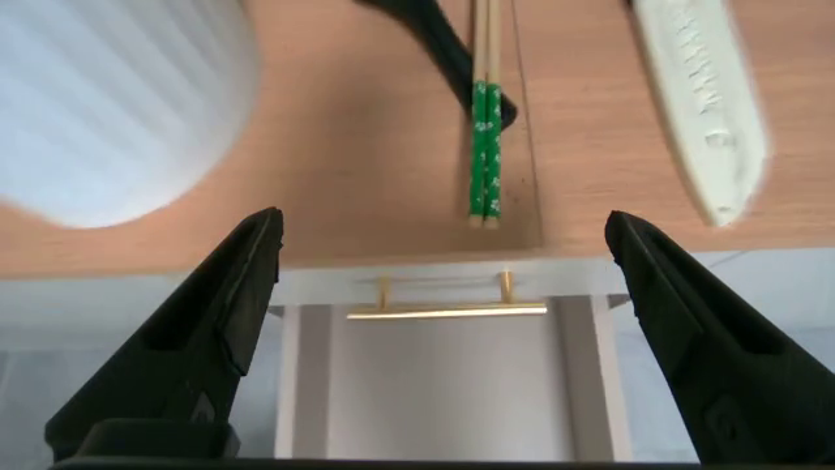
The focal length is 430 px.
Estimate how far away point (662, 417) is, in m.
0.86
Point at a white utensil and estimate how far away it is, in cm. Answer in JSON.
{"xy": [705, 105], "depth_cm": 23.0}
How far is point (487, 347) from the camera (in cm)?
59.6
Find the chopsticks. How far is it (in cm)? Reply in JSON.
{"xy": [484, 144], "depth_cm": 22.4}
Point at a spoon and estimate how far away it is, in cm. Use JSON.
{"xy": [441, 50], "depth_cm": 24.4}
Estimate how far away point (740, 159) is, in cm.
22.2
